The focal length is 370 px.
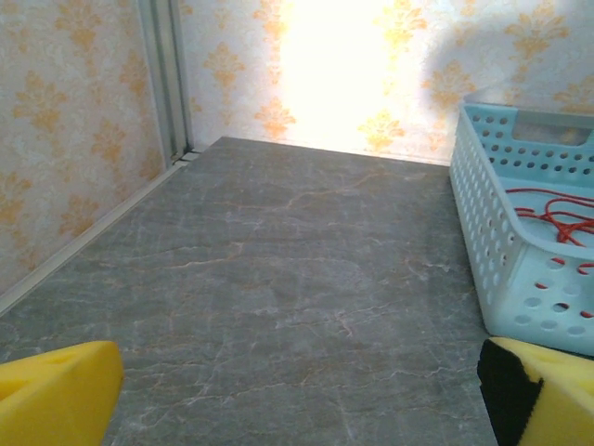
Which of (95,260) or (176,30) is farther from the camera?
(176,30)

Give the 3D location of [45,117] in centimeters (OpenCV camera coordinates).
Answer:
(-23.0, -9.9, 33.7)

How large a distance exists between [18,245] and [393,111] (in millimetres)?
430

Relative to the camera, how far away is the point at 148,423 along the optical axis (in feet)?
0.61

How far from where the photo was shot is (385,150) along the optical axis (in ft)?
1.59

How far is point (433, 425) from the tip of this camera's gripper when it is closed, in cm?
14.2

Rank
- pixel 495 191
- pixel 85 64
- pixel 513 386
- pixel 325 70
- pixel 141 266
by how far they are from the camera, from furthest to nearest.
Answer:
pixel 325 70
pixel 85 64
pixel 141 266
pixel 495 191
pixel 513 386

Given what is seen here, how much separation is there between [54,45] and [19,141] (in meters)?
0.10

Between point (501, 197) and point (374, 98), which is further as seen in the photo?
point (374, 98)

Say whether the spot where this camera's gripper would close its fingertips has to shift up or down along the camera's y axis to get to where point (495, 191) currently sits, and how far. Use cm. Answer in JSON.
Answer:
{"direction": "up", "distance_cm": 5.7}

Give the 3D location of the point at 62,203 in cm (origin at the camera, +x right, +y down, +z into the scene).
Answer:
(-23.6, -2.1, 37.1)

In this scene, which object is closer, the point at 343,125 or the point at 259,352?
the point at 259,352

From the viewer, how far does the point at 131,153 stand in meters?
0.46

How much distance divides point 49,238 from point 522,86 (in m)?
0.53

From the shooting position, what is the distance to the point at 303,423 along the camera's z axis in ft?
0.62

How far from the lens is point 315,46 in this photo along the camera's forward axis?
0.44 meters

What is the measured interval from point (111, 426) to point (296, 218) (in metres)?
0.22

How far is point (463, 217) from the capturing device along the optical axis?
1.087 feet

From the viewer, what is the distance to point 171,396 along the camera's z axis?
200mm

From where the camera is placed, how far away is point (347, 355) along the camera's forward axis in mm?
226

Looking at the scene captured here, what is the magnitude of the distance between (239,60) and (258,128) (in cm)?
9.1

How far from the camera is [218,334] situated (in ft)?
0.77

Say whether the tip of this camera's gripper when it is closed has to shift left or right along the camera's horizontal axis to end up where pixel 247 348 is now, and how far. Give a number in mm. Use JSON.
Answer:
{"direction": "left", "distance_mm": 29}

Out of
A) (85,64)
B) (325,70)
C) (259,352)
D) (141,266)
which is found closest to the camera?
(259,352)

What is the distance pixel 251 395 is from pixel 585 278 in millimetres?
189

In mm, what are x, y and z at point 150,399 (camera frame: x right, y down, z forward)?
(-78, 96, 198)

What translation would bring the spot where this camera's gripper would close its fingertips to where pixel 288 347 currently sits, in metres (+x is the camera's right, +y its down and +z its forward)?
(-0.004, 0.043, 0.136)
